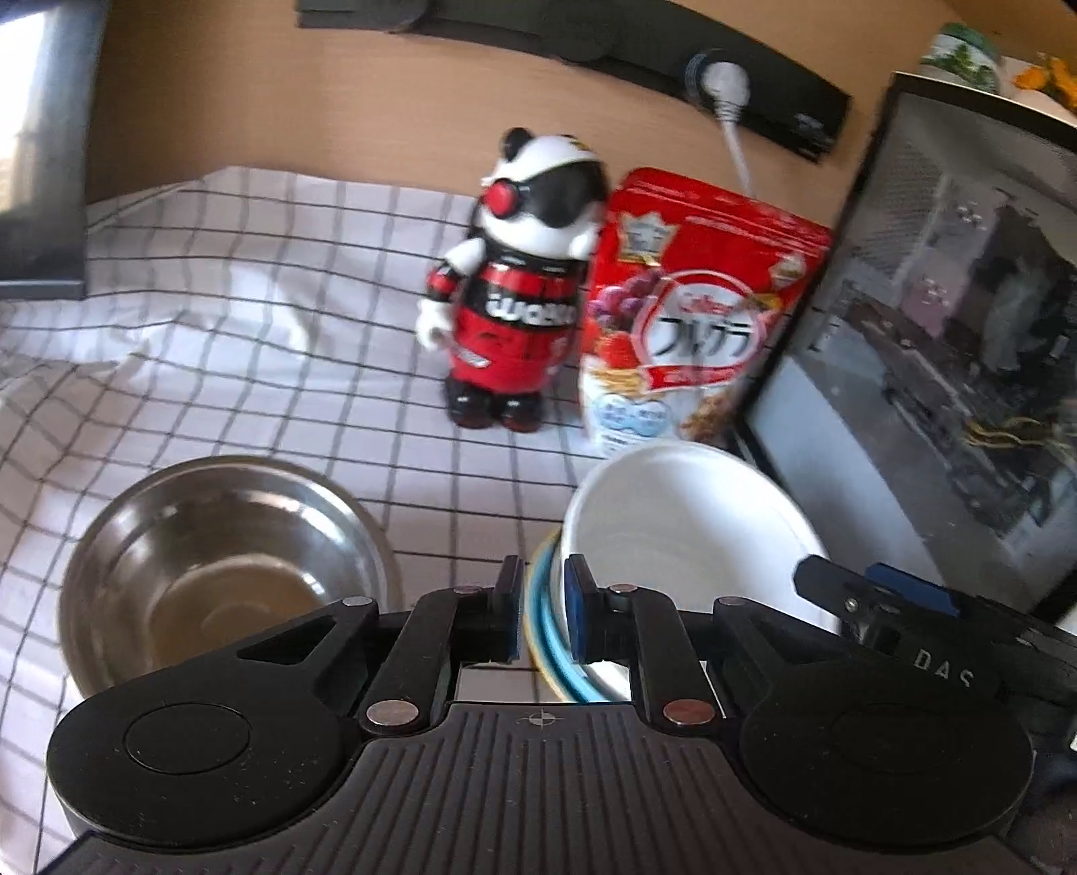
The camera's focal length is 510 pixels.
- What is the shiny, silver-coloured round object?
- A metal bowl
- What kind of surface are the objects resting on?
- They are on a white cloth with a dark grid pattern.
- depth of the steel bowl at pixel column 217, row 560
Round it. Say it as you would aloud.
- Nine inches.
- Give me the width of the panda figurine at pixel column 510, row 289, please. Round it. Say it as you would aloud.
- Four inches.
- closest to cam between the white bowl at pixel column 686, row 537 and the panda figurine at pixel column 510, row 289?
- The white bowl.
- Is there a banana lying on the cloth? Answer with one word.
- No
